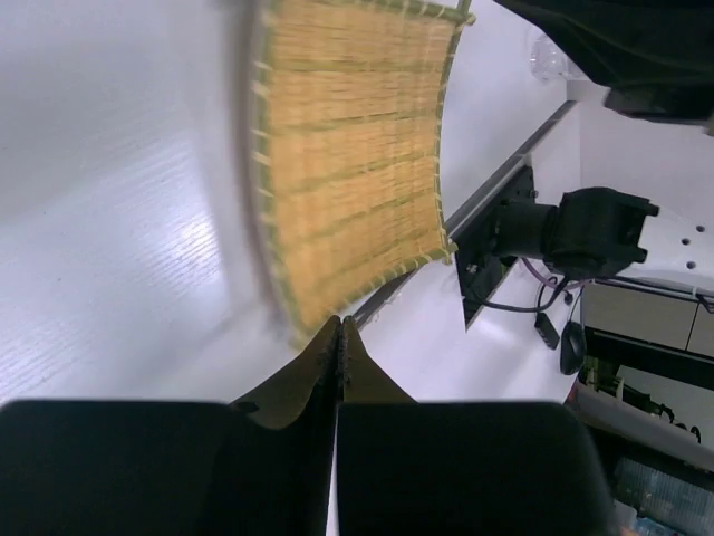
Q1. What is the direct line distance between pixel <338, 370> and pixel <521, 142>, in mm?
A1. roughly 526 mm

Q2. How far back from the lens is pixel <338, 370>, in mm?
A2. roughly 98 mm

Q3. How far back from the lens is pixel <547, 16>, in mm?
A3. roughly 212 mm

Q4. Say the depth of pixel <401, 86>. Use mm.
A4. roughly 335 mm

